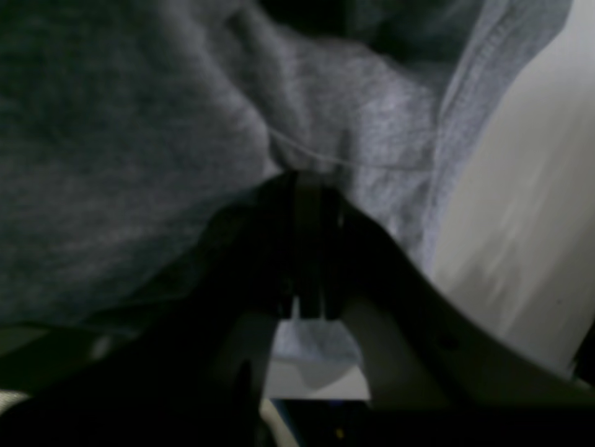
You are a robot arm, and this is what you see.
Input: Estimate the distance from the camera to pixel (570,302). In cm, please.
Output: 38.4
Input: Work out how far pixel (572,225) is from the camera's viewpoint. In cm, please.
Output: 29.5
Input: From where this photo was taken, how far away is pixel (573,251) (cm)?
Output: 32.4
Input: Please report the distance between the lens and pixel (582,35). In cm, please.
Output: 17.9
Input: Quick check: how far is pixel (496,162) from pixel (572,225) (cm)?
Output: 18.5
Input: As seen in the photo, which lies farther from the camera: pixel (499,212) or pixel (467,195)?
Output: pixel (499,212)
Input: If I drew a straight line from pixel (499,212) to pixel (573,251), how long would it be (cm)?
Output: 19.2
Input: At what distance from the camera does pixel (496,162) appear (cm)?
Output: 18.2
